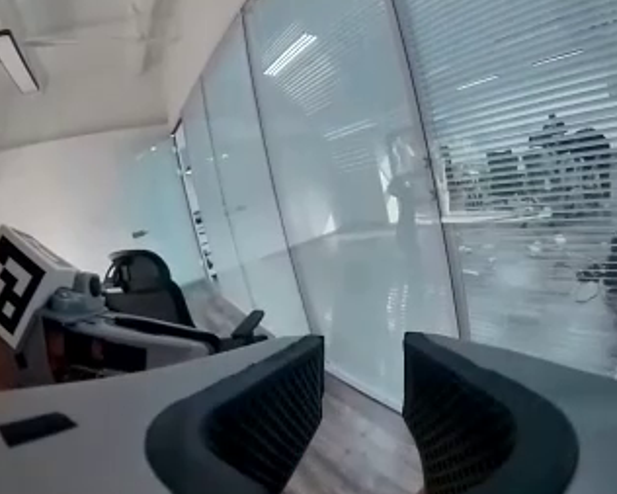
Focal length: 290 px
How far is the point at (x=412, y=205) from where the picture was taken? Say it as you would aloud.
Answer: three feet
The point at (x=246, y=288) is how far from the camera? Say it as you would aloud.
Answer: ten feet
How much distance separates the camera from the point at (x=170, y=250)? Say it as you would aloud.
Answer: fourteen feet
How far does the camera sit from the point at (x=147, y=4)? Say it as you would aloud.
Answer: eight feet
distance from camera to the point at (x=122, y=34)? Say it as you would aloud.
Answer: ten feet
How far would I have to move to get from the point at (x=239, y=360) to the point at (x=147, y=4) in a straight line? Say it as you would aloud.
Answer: thirteen feet
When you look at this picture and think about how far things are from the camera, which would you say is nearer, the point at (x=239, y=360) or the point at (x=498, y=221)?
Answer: the point at (x=239, y=360)
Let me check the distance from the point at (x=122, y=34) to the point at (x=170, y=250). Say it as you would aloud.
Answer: ten feet
